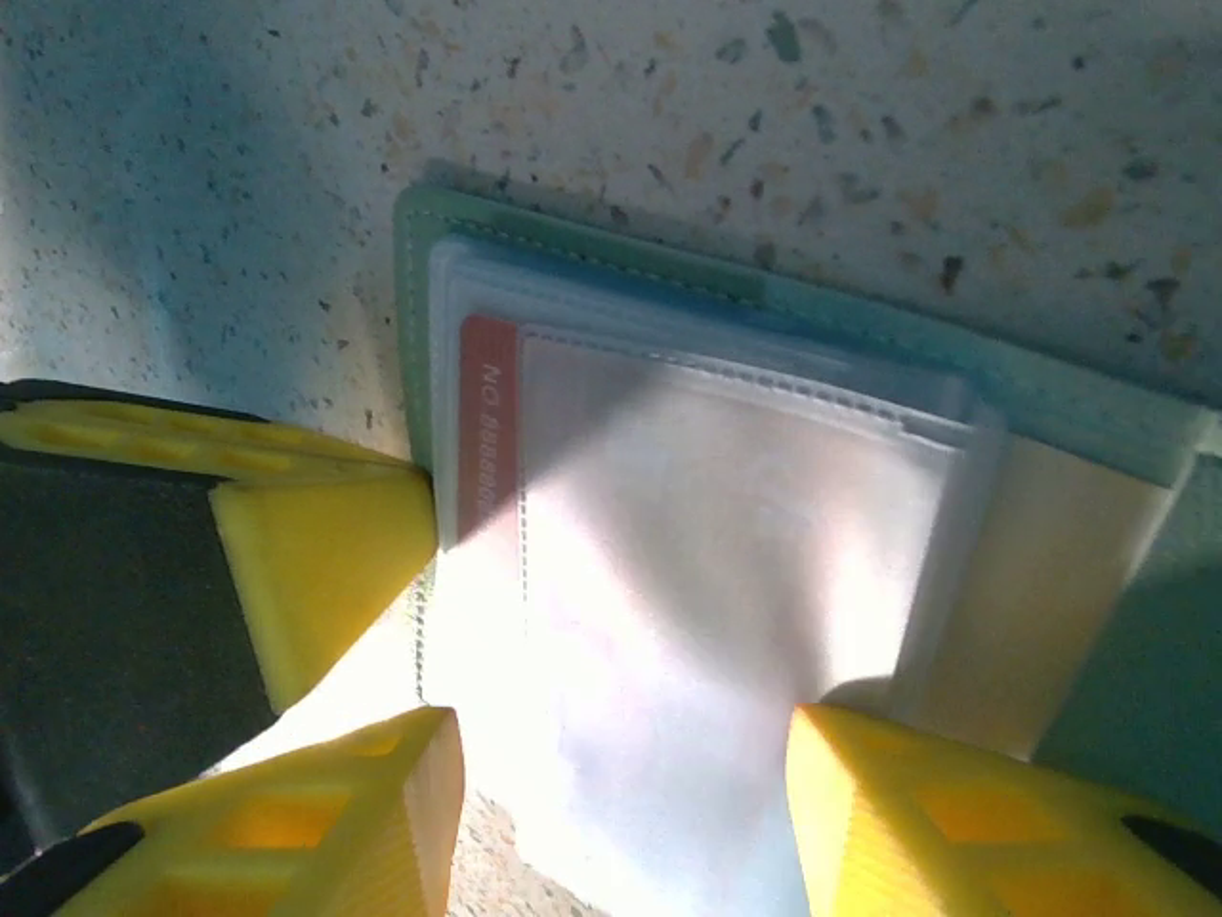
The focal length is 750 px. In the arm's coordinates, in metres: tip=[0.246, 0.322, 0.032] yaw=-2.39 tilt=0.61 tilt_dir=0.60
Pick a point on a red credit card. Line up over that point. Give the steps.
Red credit card: at (485, 421)
Going straight down, the gripper lands at: (682, 684)
Error right in the image ≈ -0.032 m
Error up in the image ≈ 0.034 m
Image right, in the arm's axes = (cos(yaw), sin(yaw)) = (cos(-2.39), sin(-2.39)) = (-0.731, -0.683)
Image up, in the arm's axes = (-sin(yaw), cos(yaw)) = (0.683, -0.731)
Move = error right · image right + error up · image up = -0.032 · (-0.731, -0.683) + 0.034 · (0.683, -0.731) = (0.047, -0.003) m
New position = tip + move = (0.246, 0.322) + (0.047, -0.003) = (0.293, 0.319) m
Length of the move = √(0.047² + (-0.003)²) = 0.047 m
Lined up before moving (within 0.02 m)? 0.047 ≥ 0.02, so no
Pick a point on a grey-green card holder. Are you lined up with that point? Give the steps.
Grey-green card holder: at (1070, 405)
Going straight down, the gripper lands at: (682, 684)
Error right in the image ≈ 0.039 m
Error up in the image ≈ 0.046 m
Image right, in the arm's axes = (cos(yaw), sin(yaw)) = (cos(-2.39), sin(-2.39)) = (-0.731, -0.683)
Image up, in the arm's axes = (-sin(yaw), cos(yaw)) = (0.683, -0.731)
Move = error right · image right + error up · image up = 0.039 · (-0.731, -0.683) + 0.046 · (0.683, -0.731) = (0.003, -0.060) m
New position = tip + move = (0.246, 0.322) + (0.003, -0.060) = (0.249, 0.262) m
Length of the move = √(0.003² + (-0.060)²) = 0.060 m
Lined up (within 0.02 m)? 0.060 ≥ 0.02, so no
